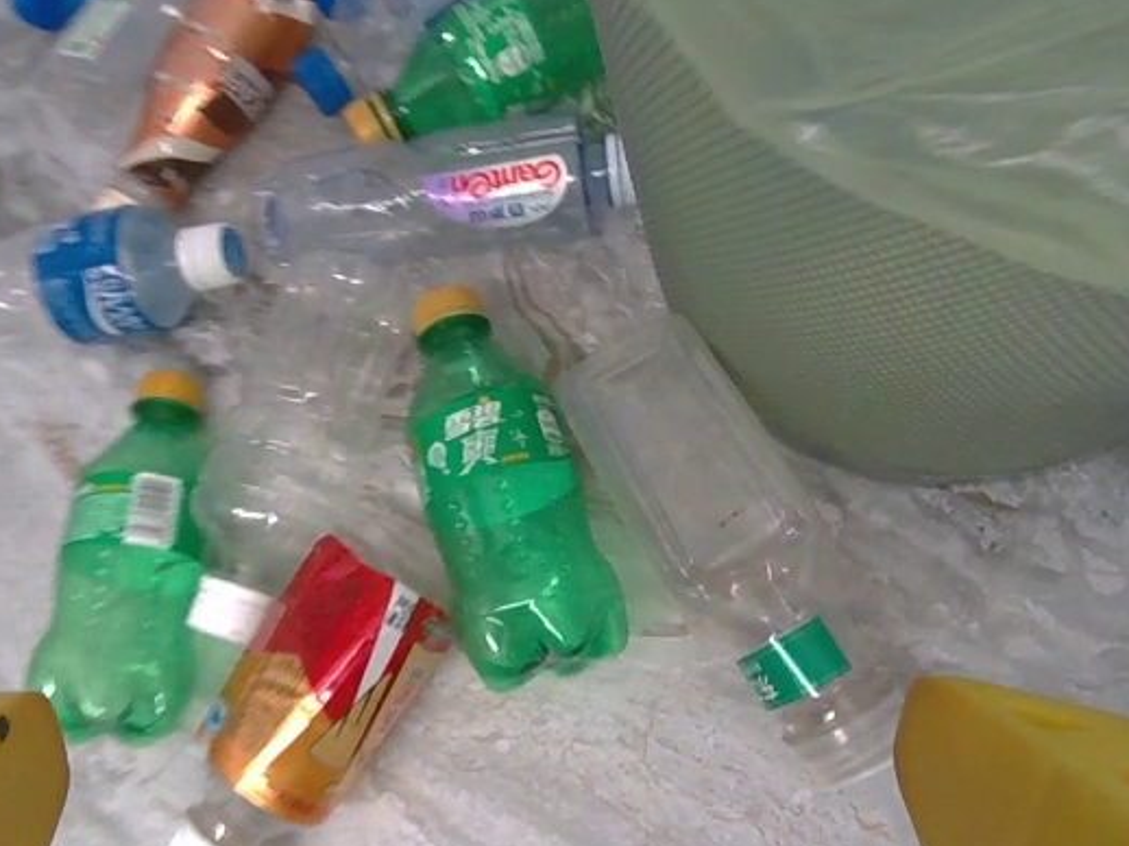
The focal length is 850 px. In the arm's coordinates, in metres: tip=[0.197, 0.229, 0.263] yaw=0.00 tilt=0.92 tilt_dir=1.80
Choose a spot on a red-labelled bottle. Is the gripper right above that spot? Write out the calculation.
Red-labelled bottle: at (319, 679)
Where the gripper would land: (676, 779)
Error right in the picture ≈ -0.111 m
Error up in the picture ≈ 0.033 m
Picture right, in the arm's axes = (cos(yaw), sin(yaw)) = (cos(0.00), sin(0.00)) = (1.000, 0.000)
Picture up, in the arm's axes = (-sin(yaw), cos(yaw)) = (0.000, 1.000)
Move = error right × picture right + error up × picture up = -0.111 × (1.000, 0.000) + 0.033 × (0.000, 1.000) = (-0.111, 0.033) m
Goal = tip + move = (0.197, 0.229) + (-0.111, 0.033) = (0.086, 0.262) m
Length of the move = √((-0.111)² + 0.033²) = 0.116 m
Lined up (within 0.02 m)? 0.116 ≥ 0.02, so no
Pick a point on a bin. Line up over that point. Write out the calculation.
Bin: at (905, 166)
Where the gripper would land: (676, 779)
Error right in the picture ≈ 0.065 m
Error up in the picture ≈ 0.083 m
Picture right, in the arm's axes = (cos(yaw), sin(yaw)) = (cos(0.00), sin(0.00)) = (1.000, 0.000)
Picture up, in the arm's axes = (-sin(yaw), cos(yaw)) = (0.000, 1.000)
Move = error right × picture right + error up × picture up = 0.065 × (1.000, 0.000) + 0.083 × (0.000, 1.000) = (0.065, 0.083) m
Goal = tip + move = (0.197, 0.229) + (0.065, 0.083) = (0.262, 0.312) m
Length of the move = √(0.065² + 0.083²) = 0.105 m
Lined up already (within 0.02 m)? 0.105 ≥ 0.02, so no
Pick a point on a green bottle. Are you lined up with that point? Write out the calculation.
Green bottle: at (506, 482)
Where the gripper would land: (676, 779)
Error right in the picture ≈ -0.042 m
Error up in the picture ≈ 0.096 m
Picture right, in the arm's axes = (cos(yaw), sin(yaw)) = (cos(0.00), sin(0.00)) = (1.000, 0.000)
Picture up, in the arm's axes = (-sin(yaw), cos(yaw)) = (0.000, 1.000)
Move = error right × picture right + error up × picture up = -0.042 × (1.000, 0.000) + 0.096 × (0.000, 1.000) = (-0.042, 0.096) m
Goal = tip + move = (0.197, 0.229) + (-0.042, 0.096) = (0.155, 0.325) m
Length of the move = √((-0.042)² + 0.096²) = 0.105 m
Lined up (within 0.02 m)? 0.105 ≥ 0.02, so no
